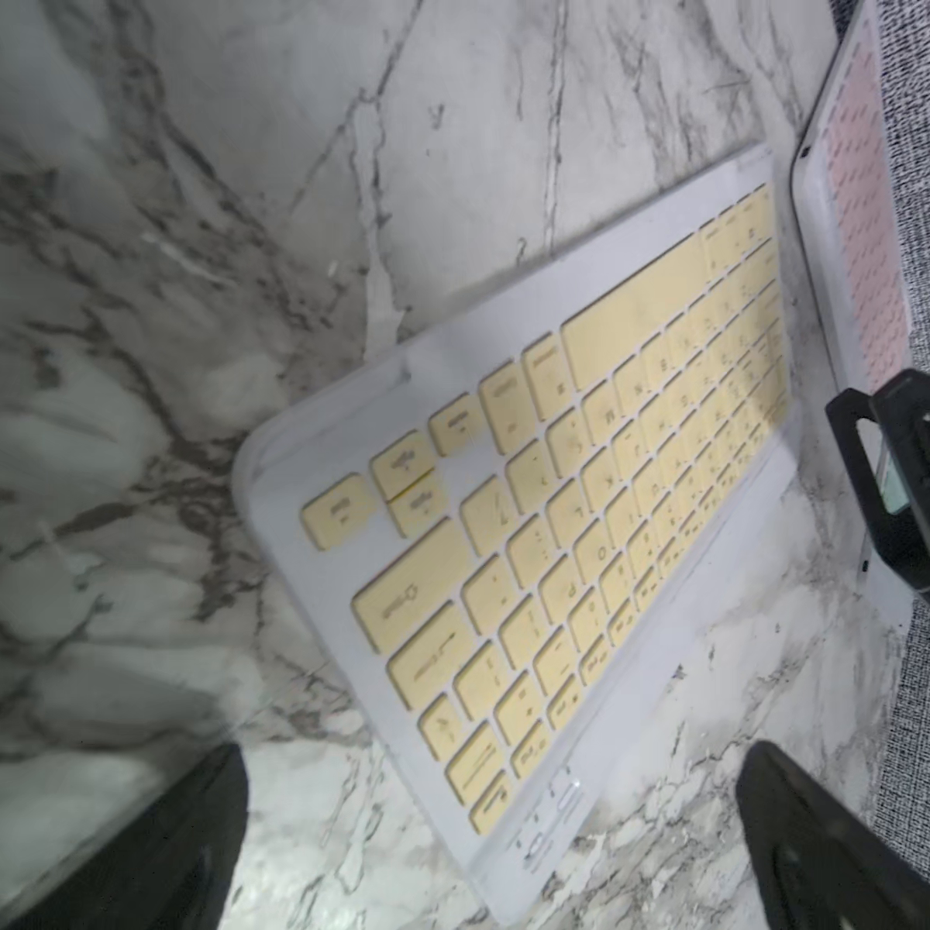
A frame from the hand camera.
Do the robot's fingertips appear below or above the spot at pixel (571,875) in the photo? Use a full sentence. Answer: The robot's fingertips appear above the spot at pixel (571,875) in the photo.
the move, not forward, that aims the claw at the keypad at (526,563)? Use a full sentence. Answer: To point right at the keypad at (526,563), I need to shift 12 mm right and 4 mm up.
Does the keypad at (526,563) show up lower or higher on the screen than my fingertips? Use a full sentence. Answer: The keypad at (526,563) is higher in the image.
